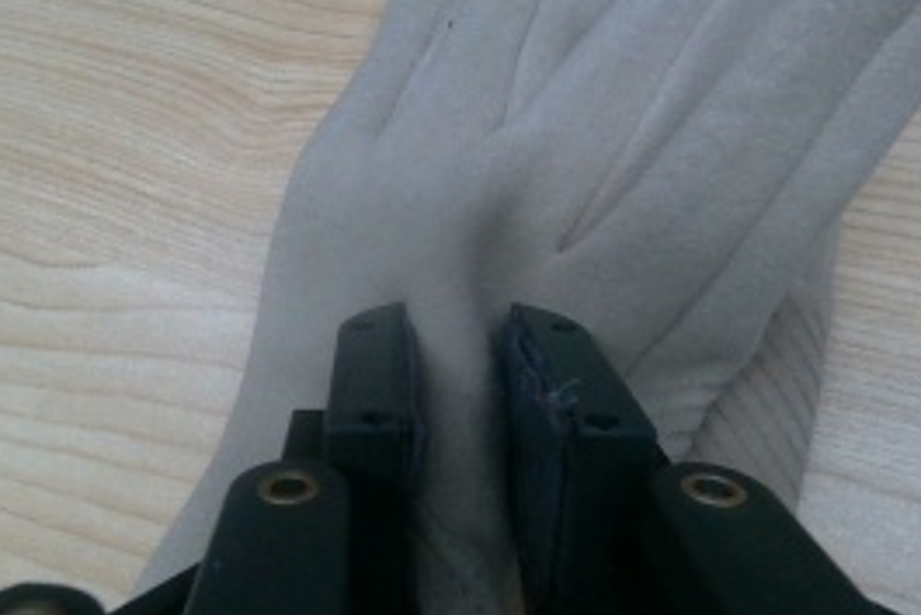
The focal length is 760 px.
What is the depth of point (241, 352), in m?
0.14
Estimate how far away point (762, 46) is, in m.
0.10
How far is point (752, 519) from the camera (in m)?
0.07
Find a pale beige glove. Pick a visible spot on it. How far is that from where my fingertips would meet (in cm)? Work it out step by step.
Where the fingertips would meet: pixel (440, 384), depth ≈ 11.2 cm
Pale beige glove: pixel (634, 92), depth ≈ 10.6 cm
Ahead = object depth - fingertip depth = 10.6 - 11.2 = -0.6 cm
Right of the fingertips ≈ 2.7 cm
Down from the fingertips ≈ -4.1 cm
Straight-line distance = sqrt(ahead^2 + right^2 + down^2) = sqrt((-0.6)^2 + 2.7^2 + (-4.1)^2) = 4.9 cm
